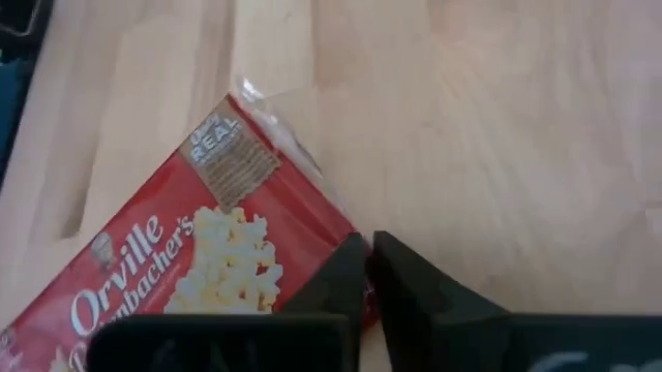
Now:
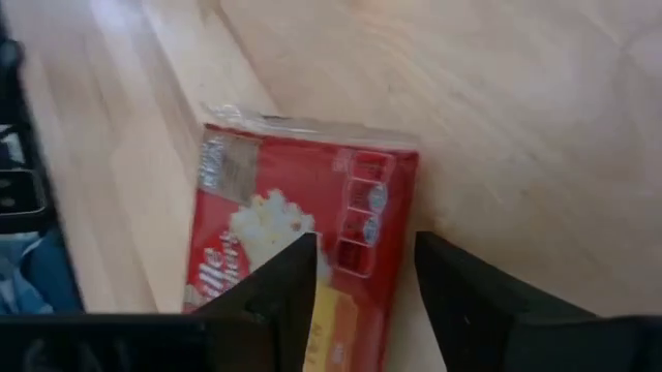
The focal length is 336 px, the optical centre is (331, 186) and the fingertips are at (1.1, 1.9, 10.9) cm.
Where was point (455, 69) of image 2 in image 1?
[495, 143]
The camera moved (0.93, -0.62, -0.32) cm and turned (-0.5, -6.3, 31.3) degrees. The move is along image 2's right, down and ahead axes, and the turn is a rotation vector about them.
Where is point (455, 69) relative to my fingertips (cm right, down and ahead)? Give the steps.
Match in image 1: (495, 143)
Lens distortion: small
Corrected for the turn = (495, 143) rotated by (0.5, 6.3, -31.3) degrees = (491, 44)
Shift in x = 491 - 455 = 36 px
Pixels from centre = 491 - 331 = 160 px
Depth = (focal length * move right - pixels from centre * move ahead) / shift = (336 * 0.93 - 160 * (-0.32)) / 36 = (312.48 - (-51.2)) / 36 = 363.68 / 36 = 10.1 cm
Right of the camera = (x - centre x) * depth / focal length = (455 - 331) * 10.1 / 336 = 3.7 cm
Down from the camera = (y - centre y) * depth / focal length = (69 - 186) * 10.1 / 336 = -3.5 cm
Offset = (right, down, depth) - fingertips = (3.7, -3.5, 10.1) - (1.1, 1.9, 10.9) = (2.6, -5.4, -0.8) cm
If I closed now, would that point be between the fingertips? no
